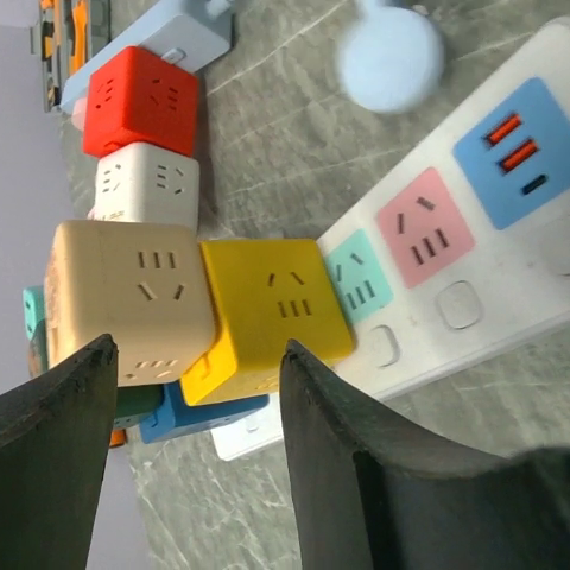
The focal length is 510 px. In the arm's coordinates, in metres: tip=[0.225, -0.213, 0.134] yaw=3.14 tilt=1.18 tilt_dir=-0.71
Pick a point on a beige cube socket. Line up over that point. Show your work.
Beige cube socket: pixel (128, 297)
Going straight down, the gripper lands at: (421, 308)
Error right in the image ≈ -0.054 m
Error up in the image ≈ 0.003 m
Image right, in the arm's axes = (cos(yaw), sin(yaw)) = (cos(3.14), sin(3.14)) = (-1.000, 0.002)
Image up, in the arm's axes = (-sin(yaw), cos(yaw)) = (-0.002, -1.000)
Move = error right × image right + error up × image up = -0.054 × (-1.000, 0.002) + 0.003 × (-0.002, -1.000) = (0.054, -0.003) m
Target = tip + move = (0.225, -0.213) + (0.054, -0.003) = (0.279, -0.216) m
Distance to move = √(0.054² + (-0.003)²) = 0.054 m
Already lined up (within 0.02 m)? 0.054 ≥ 0.02, so no
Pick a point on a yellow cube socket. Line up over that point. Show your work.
Yellow cube socket: pixel (270, 309)
Going straight down, the gripper lands at: (421, 308)
Error right in the image ≈ -0.045 m
Error up in the image ≈ -0.007 m
Image right, in the arm's axes = (cos(yaw), sin(yaw)) = (cos(3.14), sin(3.14)) = (-1.000, 0.002)
Image up, in the arm's axes = (-sin(yaw), cos(yaw)) = (-0.002, -1.000)
Move = error right × image right + error up × image up = -0.045 × (-1.000, 0.002) + (-0.007) × (-0.002, -1.000) = (0.045, 0.007) m
Target = tip + move = (0.225, -0.213) + (0.045, 0.007) = (0.270, -0.206) m
Distance to move = √(0.045² + 0.007²) = 0.046 m
Already lined up (within 0.02 m)? 0.046 ≥ 0.02, so no
